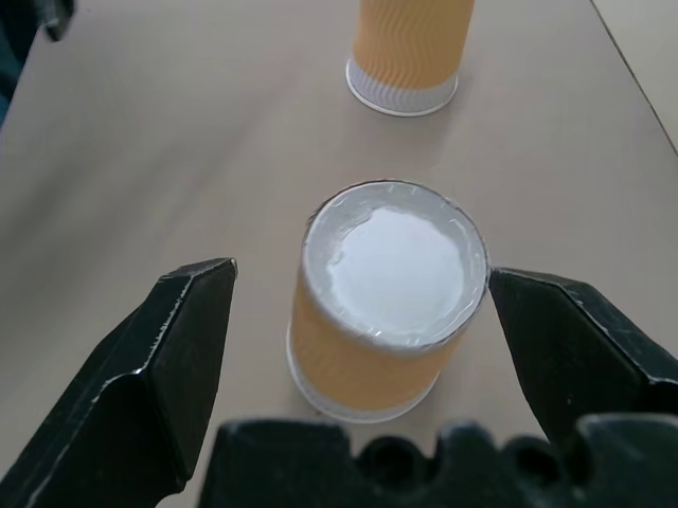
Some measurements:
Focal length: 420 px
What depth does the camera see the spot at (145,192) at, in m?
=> 0.220
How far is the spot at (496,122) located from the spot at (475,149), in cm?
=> 2.9
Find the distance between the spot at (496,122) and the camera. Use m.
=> 0.256
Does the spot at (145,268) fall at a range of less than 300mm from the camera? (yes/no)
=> yes
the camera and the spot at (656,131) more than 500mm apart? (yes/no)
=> no
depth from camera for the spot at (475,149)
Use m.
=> 0.245
